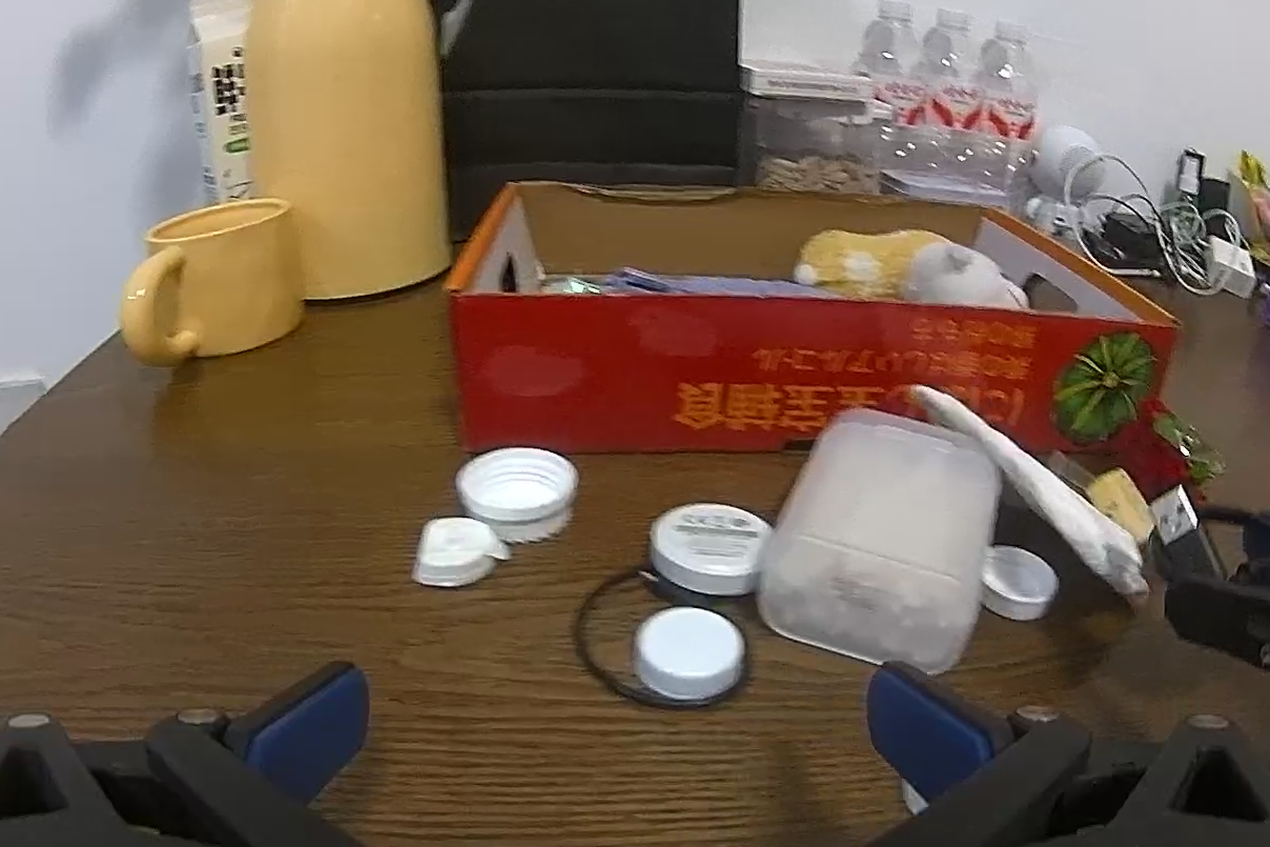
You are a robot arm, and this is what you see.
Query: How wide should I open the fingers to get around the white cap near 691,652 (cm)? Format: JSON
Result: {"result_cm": 3.1}
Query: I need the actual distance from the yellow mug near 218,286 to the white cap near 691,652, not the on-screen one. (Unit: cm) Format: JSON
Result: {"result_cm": 35.6}
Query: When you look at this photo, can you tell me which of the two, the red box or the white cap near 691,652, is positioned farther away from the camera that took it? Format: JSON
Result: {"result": "red box"}
